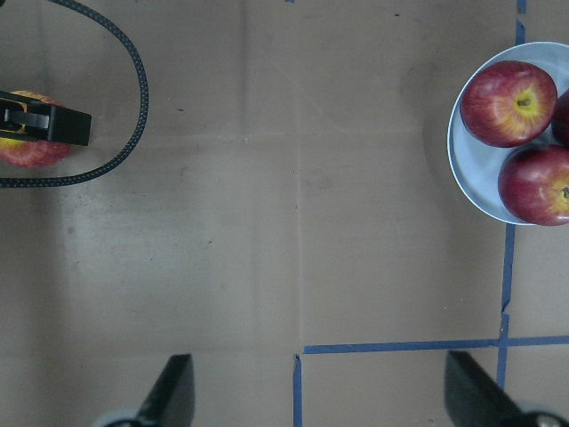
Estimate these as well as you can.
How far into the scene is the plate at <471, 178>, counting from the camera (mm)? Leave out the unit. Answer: 442
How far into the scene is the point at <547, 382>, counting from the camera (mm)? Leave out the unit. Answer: 492
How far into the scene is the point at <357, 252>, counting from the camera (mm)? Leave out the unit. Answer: 459
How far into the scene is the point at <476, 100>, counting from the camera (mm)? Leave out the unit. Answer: 380
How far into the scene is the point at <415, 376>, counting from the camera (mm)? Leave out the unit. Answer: 486
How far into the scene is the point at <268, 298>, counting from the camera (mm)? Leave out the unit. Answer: 465
